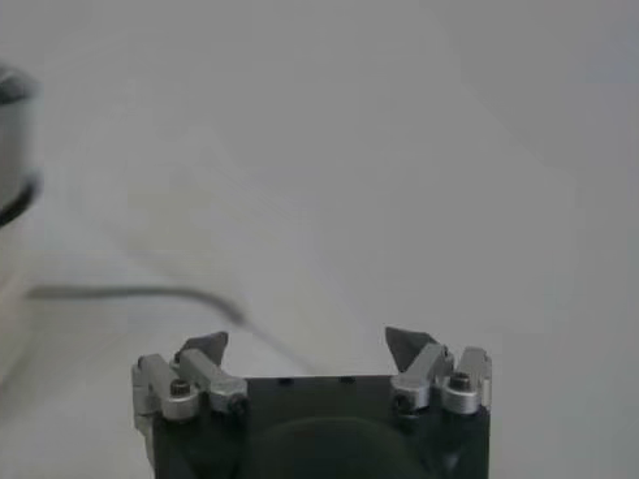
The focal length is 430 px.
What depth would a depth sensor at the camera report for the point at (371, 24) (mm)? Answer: Estimated at 361 mm.
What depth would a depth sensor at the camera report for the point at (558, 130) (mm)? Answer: Estimated at 341 mm.
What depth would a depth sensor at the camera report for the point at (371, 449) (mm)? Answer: Estimated at 125 mm.
